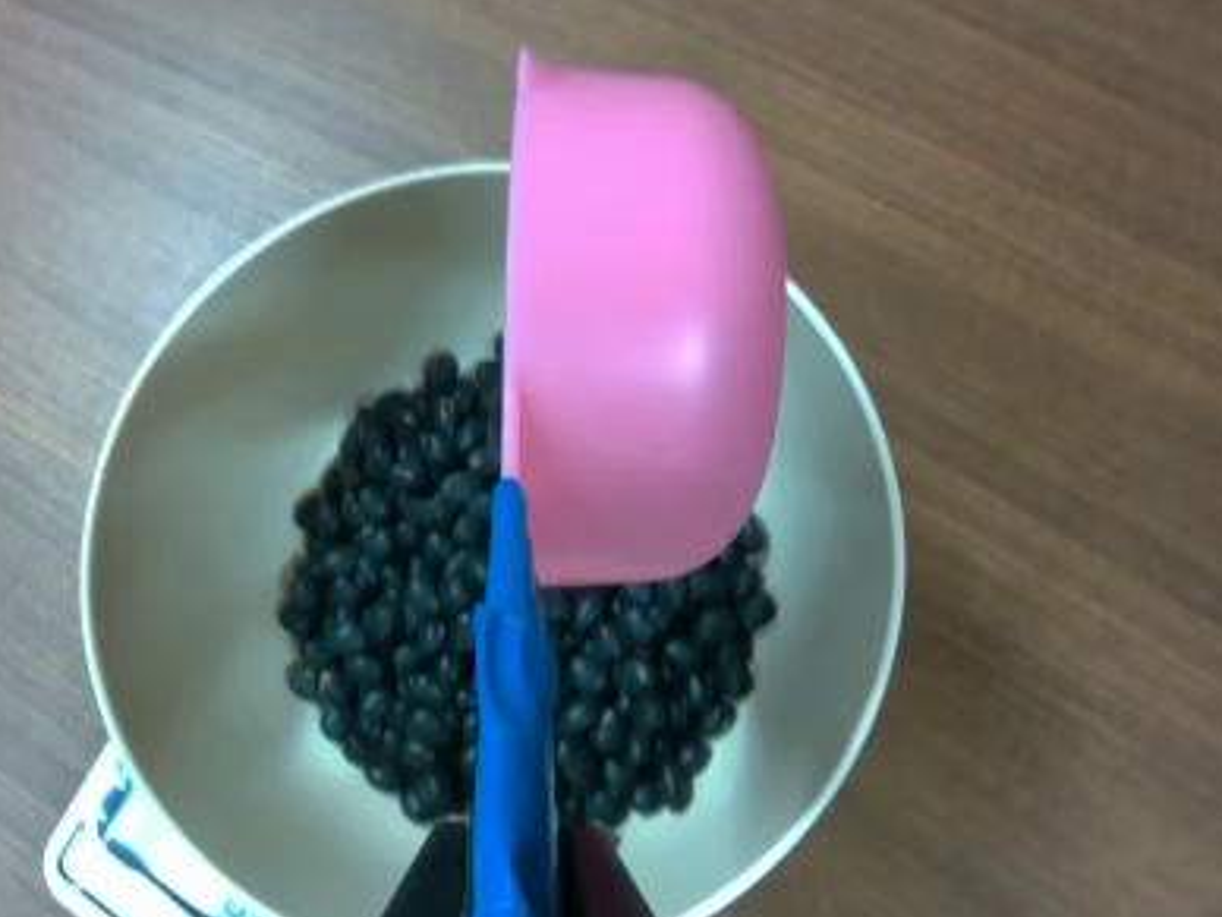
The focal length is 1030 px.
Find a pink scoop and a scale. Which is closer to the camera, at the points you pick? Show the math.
Pink scoop: pixel (644, 212), depth ≈ 13.0 cm
Scale: pixel (133, 880), depth ≈ 28.3 cm
Depths: 13.0 < 28.3
Closer: pink scoop
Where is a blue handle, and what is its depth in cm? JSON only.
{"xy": [518, 915], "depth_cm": 6.9}
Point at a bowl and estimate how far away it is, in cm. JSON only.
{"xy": [363, 285], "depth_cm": 24.6}
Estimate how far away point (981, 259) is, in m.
0.311
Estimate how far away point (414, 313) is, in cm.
26.1
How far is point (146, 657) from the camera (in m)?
0.222
